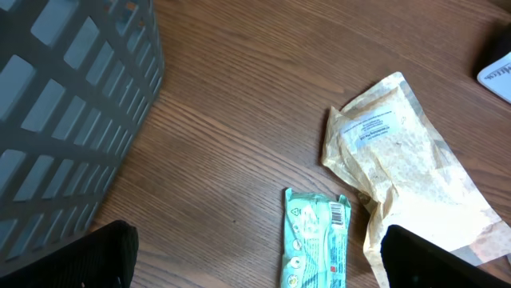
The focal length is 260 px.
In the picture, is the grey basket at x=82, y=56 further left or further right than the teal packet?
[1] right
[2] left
2
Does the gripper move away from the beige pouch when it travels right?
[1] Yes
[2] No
2
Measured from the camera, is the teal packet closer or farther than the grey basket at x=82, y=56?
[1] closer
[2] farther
2
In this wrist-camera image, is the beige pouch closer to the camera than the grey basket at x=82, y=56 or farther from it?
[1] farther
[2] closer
1
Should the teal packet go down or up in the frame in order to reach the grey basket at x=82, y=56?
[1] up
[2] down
1
